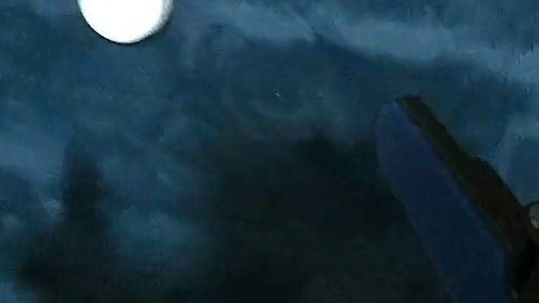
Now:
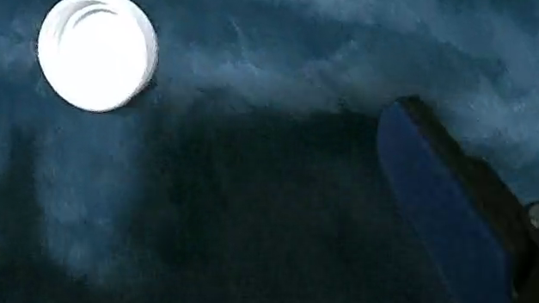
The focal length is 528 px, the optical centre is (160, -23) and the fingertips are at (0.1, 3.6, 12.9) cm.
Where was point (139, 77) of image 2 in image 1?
[158, 14]
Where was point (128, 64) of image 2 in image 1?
[148, 4]
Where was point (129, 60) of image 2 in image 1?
[149, 1]
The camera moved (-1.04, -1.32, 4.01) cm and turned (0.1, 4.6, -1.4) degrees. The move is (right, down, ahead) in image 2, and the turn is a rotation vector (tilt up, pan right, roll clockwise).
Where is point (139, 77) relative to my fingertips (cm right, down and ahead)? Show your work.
Same point in image 1: (158, 14)
Lens distortion: small
Without the rotation = (158, 14) rotated by (-0.1, -4.6, 1.4) degrees = (115, 14)
Disparity in y = 14 - 77 = -63 px
Pixels from centre = 14 - (-23) = 37 px
Depth = (focal length · move down - pixels from centre · move ahead) / disparity = (528 · (-1.32) - 37 · 4.01) / (-63) = (-696.96 - 148.37) / (-63) = -845.33 / (-63) = 13.4 cm
Right of the camera = (x - centre x) · depth / focal length = (139 - 160) · 13.4 / 528 = -0.5 cm
Down from the camera = (y - centre y) · depth / focal length = (77 - (-23)) · 13.4 / 528 = 2.5 cm
Offset = (right, down, depth) - fingertips = (-0.5, 2.5, 13.4) - (0.1, 3.6, 12.9) = (-0.6, -1.1, 0.5) cm
Between the fingers? maybe
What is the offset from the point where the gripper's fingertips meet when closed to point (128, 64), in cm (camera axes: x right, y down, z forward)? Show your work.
Same point in image 1: (148, 4)
Lens distortion: small
Without the rotation = (148, 4) rotated by (-0.1, -4.6, 1.4) degrees = (105, 4)
Disparity in y = 4 - 64 = -60 px
Pixels from centre = 4 - (-23) = 27 px
Depth = (focal length · move down - pixels from centre · move ahead) / disparity = (528 · (-1.32) - 27 · 4.01) / (-60) = (-696.96 - 108.27) / (-60) = -805.23 / (-60) = 13.4 cm
Right of the camera = (x - centre x) · depth / focal length = (128 - 160) · 13.4 / 528 = -0.8 cm
Down from the camera = (y - centre y) · depth / focal length = (64 - (-23)) · 13.4 / 528 = 2.2 cm
Offset = (right, down, depth) - fingertips = (-0.8, 2.2, 13.4) - (0.1, 3.6, 12.9) = (-0.9, -1.4, 0.5) cm
Between the fingers? maybe
